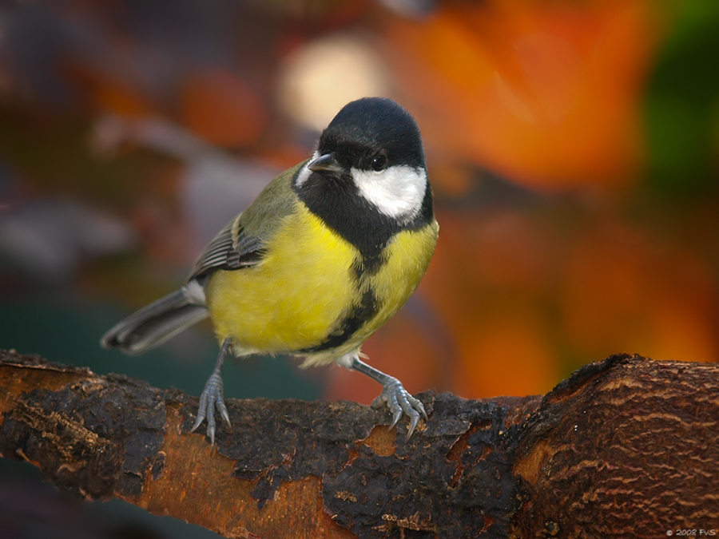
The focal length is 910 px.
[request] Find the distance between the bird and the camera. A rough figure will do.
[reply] 8 inches
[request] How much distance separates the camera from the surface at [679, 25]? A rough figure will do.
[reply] 10 inches
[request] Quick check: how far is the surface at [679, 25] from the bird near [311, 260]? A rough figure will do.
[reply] 5 inches
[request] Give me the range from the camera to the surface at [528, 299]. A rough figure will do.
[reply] 10 inches
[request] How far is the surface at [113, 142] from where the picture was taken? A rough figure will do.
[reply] 10 inches
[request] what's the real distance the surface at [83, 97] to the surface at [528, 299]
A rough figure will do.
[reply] 5 inches
